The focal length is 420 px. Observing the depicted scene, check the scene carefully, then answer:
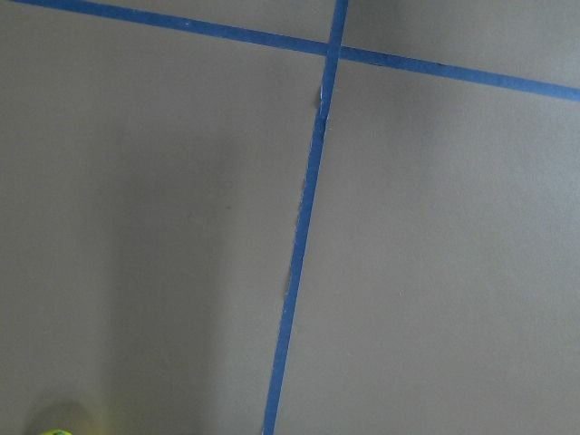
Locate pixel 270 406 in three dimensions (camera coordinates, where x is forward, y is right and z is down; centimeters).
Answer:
(35.0, -1.7, 15.9)

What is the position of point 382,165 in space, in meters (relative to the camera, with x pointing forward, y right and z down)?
(0.341, 0.075, -0.041)

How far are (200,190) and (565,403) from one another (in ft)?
1.174

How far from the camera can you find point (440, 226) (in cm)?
34.5

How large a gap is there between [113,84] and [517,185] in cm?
33.7

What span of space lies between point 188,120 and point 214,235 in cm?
9.5

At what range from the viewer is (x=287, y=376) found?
13.74 inches

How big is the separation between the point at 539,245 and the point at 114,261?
1.150 ft

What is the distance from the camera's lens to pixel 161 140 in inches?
13.24

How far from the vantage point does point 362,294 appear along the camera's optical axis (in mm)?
347

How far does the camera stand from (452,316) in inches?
13.77

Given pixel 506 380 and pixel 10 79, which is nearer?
pixel 10 79

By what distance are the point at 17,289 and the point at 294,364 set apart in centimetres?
23.4

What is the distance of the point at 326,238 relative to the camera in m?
0.344

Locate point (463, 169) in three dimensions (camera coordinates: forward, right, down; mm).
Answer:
(343, 141, -39)

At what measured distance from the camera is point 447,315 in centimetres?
35.0

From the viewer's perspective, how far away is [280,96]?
0.336 meters

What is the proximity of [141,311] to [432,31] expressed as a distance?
32.7 centimetres

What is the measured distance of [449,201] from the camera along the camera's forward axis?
34.5 cm
